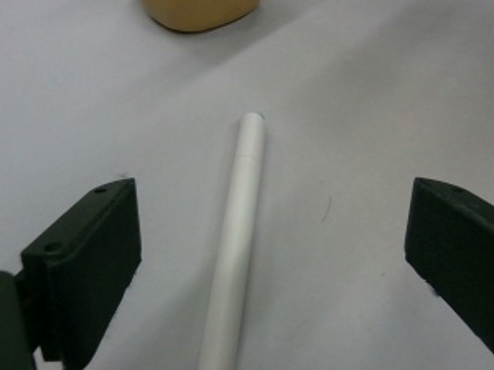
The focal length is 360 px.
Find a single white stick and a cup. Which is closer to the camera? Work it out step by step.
Single white stick: pixel (239, 222), depth ≈ 14.8 cm
Cup: pixel (196, 0), depth ≈ 19.8 cm
Compare the depths: 14.8 < 19.8
Answer: single white stick
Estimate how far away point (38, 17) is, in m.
0.216
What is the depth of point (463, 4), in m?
0.275
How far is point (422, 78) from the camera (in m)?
0.221
